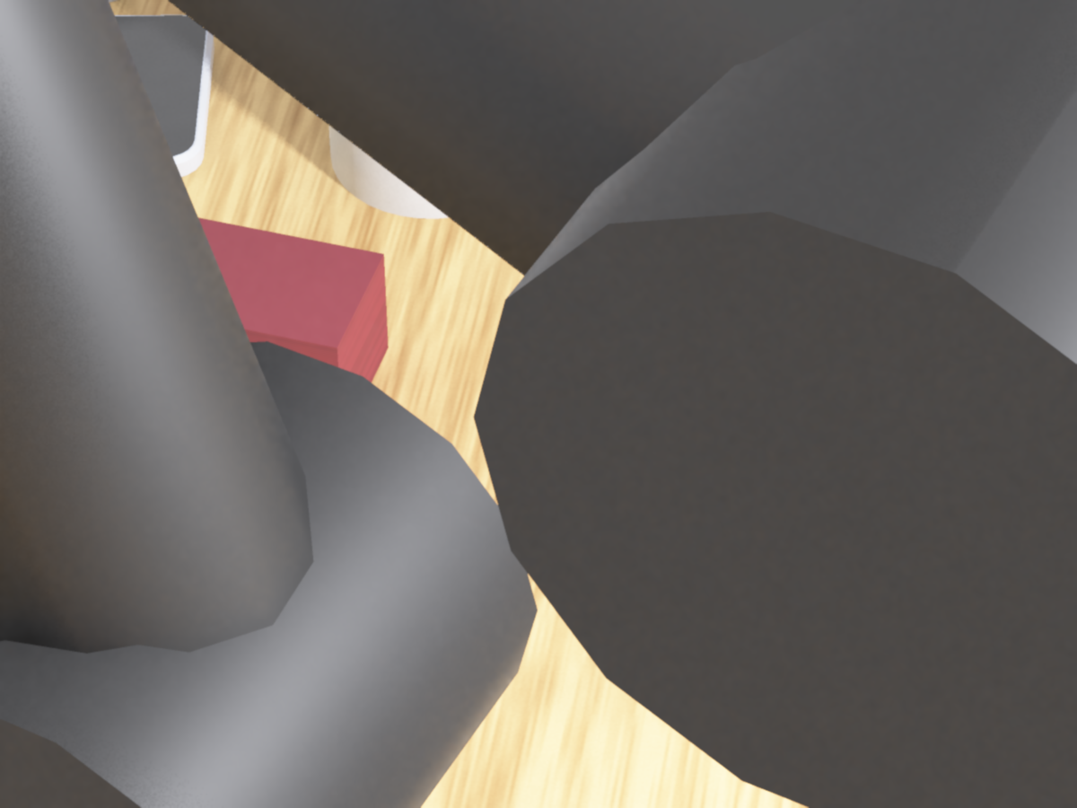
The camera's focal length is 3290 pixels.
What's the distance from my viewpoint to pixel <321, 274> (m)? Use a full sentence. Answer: From where the picture was taken, pixel <321, 274> is about 0.87 metres away.
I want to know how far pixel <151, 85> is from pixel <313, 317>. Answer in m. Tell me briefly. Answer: As the crow flies, pixel <151, 85> to pixel <313, 317> is 0.14 metres.
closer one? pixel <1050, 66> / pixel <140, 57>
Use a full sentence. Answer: In this photo, of pixel <1050, 66> and pixel <140, 57>, the one closer to the camera is pixel <1050, 66>.
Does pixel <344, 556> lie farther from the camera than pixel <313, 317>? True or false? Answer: false
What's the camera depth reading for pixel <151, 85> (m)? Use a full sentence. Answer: Seen from the camera, pixel <151, 85> lies at a depth of 0.97 metres.
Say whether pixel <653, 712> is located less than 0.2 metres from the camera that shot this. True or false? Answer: false
